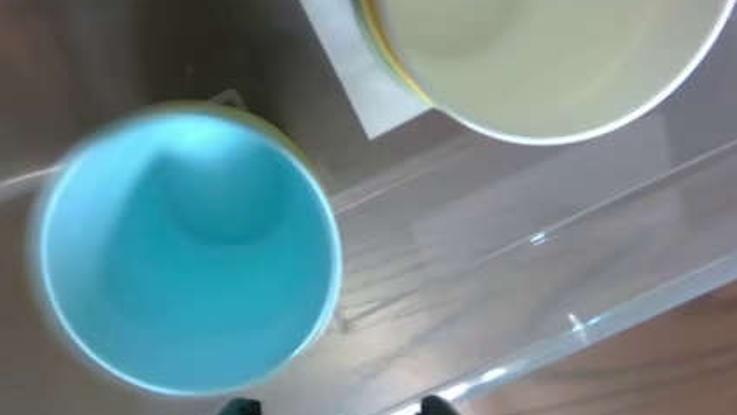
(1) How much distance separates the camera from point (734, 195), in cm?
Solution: 28.2 centimetres.
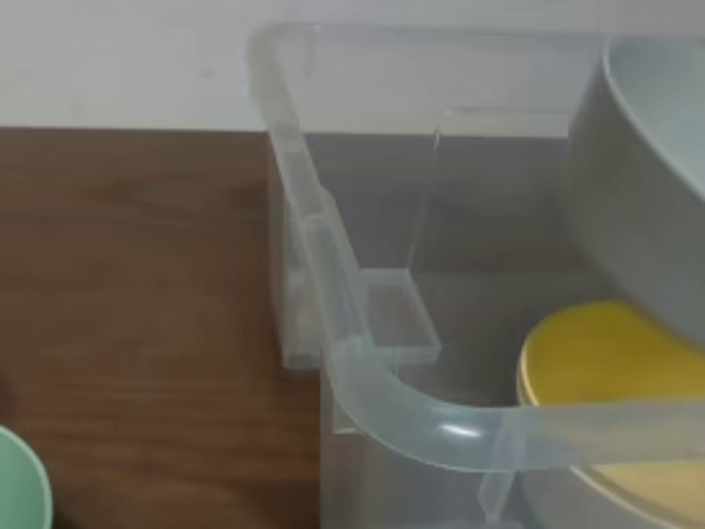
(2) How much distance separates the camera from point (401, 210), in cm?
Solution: 43.1 centimetres.
